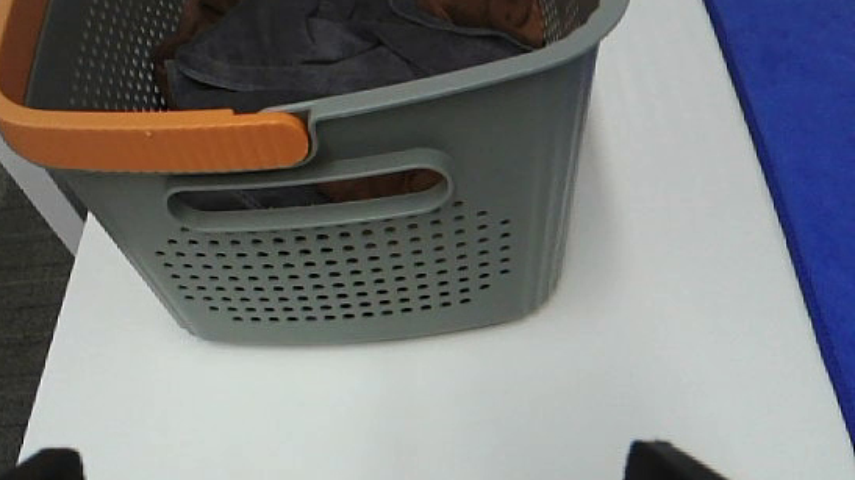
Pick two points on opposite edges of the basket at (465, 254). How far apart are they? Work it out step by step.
True size ≈ 22.7 cm
Edges: (17, 150), (577, 150)
Apparent size = 577 - 17 = 560 px
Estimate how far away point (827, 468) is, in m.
0.363
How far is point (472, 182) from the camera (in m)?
0.321
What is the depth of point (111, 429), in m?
0.439
